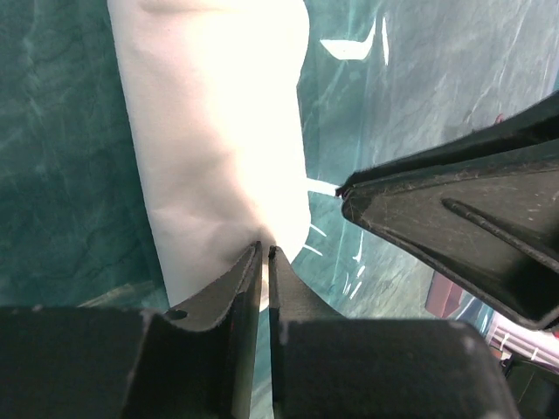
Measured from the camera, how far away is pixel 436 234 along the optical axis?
0.12m

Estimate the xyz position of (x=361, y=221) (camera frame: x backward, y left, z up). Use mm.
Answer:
(-127, -31, -4)

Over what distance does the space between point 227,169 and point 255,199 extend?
0.02 meters

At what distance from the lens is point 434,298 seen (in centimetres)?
37.4

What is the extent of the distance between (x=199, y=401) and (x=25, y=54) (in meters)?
0.10

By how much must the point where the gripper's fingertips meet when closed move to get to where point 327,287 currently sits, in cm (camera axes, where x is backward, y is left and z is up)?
(-8.6, -4.0, -3.4)

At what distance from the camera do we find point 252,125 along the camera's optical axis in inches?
4.68

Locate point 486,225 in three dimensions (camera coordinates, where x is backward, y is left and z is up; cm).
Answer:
(-11.5, -7.1, -0.5)

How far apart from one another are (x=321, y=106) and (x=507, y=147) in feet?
0.28

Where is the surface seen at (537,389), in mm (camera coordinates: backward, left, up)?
(-394, -302, -207)

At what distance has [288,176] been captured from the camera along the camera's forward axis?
0.14 meters

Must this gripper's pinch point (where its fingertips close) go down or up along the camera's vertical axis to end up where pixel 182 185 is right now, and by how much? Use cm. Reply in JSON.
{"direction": "up", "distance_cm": 2.6}

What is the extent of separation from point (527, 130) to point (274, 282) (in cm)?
10.2

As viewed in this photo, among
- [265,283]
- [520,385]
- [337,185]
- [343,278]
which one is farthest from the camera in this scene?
[520,385]

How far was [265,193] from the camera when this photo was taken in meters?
0.13

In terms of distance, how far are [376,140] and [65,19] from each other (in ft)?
0.57

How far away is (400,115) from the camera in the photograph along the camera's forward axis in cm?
22.8

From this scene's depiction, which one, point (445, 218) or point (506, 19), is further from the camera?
point (506, 19)

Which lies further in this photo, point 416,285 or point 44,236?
point 416,285

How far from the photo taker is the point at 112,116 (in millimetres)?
112

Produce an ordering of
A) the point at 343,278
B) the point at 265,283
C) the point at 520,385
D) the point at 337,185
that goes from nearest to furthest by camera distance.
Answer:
the point at 265,283, the point at 337,185, the point at 343,278, the point at 520,385

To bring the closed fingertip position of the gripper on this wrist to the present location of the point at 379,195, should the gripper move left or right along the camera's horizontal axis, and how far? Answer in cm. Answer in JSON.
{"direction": "right", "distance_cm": 4.2}

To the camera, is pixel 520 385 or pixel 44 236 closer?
pixel 44 236

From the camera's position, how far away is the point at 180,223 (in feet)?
0.39

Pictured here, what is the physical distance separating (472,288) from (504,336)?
781mm

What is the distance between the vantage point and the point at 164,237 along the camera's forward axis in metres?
0.12

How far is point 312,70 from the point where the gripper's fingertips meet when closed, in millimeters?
89
